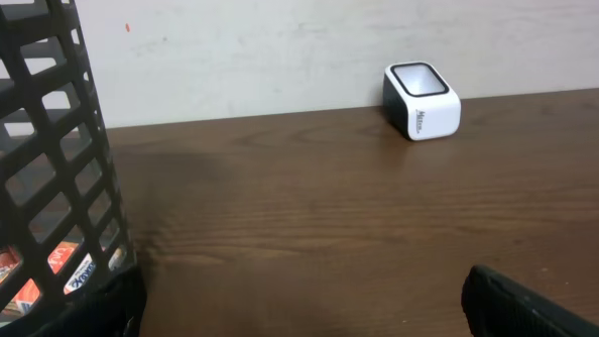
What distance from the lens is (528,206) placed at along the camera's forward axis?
14.14 inches

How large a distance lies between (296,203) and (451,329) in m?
0.197

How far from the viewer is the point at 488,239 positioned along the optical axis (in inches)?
12.67

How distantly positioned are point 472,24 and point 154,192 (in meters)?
0.564

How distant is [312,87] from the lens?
1.897 ft

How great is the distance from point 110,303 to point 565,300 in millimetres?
329

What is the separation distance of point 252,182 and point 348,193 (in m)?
0.122

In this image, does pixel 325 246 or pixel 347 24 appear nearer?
pixel 325 246

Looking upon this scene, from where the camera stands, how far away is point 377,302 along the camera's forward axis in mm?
270

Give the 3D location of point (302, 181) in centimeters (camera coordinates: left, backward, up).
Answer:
(-0.3, -41.7, -1.6)

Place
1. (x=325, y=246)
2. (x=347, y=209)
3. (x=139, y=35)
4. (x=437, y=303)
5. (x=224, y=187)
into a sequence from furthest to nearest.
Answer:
(x=139, y=35), (x=224, y=187), (x=347, y=209), (x=325, y=246), (x=437, y=303)

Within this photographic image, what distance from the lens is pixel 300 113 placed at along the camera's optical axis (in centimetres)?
59.3

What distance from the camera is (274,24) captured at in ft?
1.708

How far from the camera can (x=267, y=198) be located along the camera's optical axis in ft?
1.287

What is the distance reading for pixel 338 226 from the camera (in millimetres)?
346

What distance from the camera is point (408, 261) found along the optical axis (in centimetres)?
30.4

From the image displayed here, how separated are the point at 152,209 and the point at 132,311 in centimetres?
31.9

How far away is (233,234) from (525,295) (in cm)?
29.8

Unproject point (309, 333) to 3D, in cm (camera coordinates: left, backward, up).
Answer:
(-0.7, -25.1, -12.7)

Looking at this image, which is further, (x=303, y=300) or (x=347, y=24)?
(x=347, y=24)

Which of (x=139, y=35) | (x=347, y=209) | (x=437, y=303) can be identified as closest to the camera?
(x=437, y=303)

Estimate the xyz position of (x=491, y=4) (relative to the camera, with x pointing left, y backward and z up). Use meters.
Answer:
(-0.317, -0.533, 0.270)
